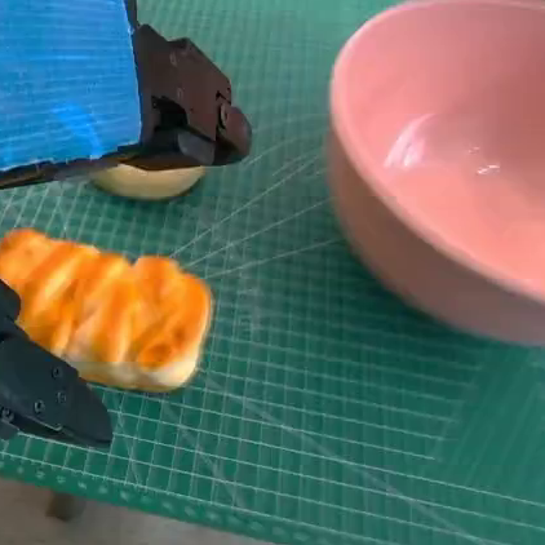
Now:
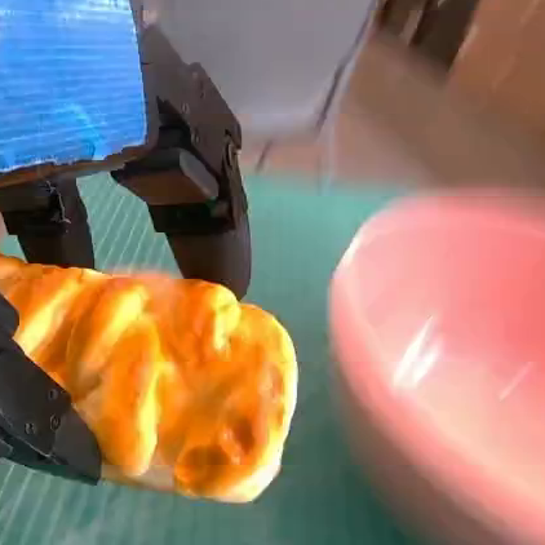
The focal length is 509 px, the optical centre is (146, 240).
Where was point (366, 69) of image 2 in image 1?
out of view
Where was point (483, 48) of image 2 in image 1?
out of view
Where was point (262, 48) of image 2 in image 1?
out of view
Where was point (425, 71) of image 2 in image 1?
out of view
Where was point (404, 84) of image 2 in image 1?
out of view
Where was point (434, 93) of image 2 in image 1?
out of view
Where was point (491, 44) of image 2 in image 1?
out of view
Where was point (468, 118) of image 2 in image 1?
out of view
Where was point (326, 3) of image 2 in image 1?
out of view
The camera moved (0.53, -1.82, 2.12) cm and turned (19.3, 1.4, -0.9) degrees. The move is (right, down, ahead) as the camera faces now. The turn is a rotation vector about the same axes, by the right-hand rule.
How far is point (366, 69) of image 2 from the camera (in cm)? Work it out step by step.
Same point in image 1: out of view, so can't triangulate
Depth ≈ 252.1 cm
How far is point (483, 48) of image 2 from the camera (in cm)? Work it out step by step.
Same point in image 1: out of view, so can't triangulate
Depth ≈ 203.5 cm
